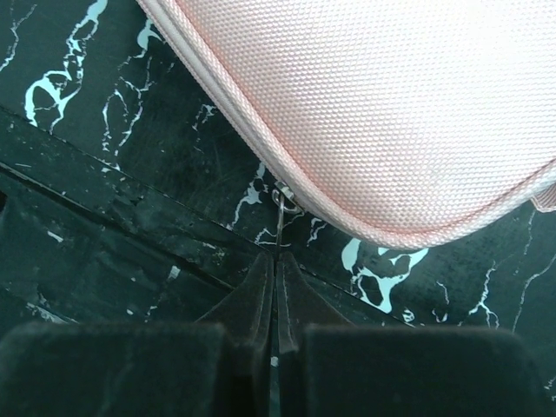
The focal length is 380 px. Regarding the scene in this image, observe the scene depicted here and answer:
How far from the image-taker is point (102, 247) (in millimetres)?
225

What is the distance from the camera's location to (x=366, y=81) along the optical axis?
4.13 inches

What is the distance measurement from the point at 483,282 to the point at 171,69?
21.0cm

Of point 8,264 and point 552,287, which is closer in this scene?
point 552,287

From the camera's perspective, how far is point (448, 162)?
0.10 metres

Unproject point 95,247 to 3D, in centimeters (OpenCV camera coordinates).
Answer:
(-10.9, 2.3, 22.6)

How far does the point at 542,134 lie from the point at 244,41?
8.8 centimetres

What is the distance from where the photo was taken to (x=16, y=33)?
22.1 cm

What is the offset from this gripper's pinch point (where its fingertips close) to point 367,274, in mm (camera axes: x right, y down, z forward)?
(56, 18, 60)

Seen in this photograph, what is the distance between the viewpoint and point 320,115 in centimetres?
10.7

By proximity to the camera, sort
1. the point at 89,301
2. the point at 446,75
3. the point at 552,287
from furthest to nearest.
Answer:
the point at 89,301
the point at 552,287
the point at 446,75

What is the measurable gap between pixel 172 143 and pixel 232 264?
7.7 cm

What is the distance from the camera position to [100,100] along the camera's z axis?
218mm

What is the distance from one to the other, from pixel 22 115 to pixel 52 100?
21 mm

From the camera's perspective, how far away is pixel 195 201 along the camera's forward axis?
0.21 metres

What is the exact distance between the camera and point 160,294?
223 mm

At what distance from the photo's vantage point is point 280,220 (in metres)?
0.21

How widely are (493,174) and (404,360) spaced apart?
9.0cm

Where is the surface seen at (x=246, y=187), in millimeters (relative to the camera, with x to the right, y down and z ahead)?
(-18, -12, 213)

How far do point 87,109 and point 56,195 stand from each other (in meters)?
0.06

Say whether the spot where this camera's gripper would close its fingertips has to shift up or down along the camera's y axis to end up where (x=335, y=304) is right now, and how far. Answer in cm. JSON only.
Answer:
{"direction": "down", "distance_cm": 3.5}

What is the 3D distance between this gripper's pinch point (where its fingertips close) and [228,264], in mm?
75

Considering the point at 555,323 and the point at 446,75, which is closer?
the point at 446,75

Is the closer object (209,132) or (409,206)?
(409,206)

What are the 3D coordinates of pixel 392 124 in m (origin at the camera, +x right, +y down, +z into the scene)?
(0.032, -0.023, 0.104)

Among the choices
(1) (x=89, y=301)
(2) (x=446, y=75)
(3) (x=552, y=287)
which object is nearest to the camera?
(2) (x=446, y=75)

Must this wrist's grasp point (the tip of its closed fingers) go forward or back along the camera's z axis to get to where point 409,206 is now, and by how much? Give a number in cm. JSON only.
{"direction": "back", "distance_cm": 4.3}
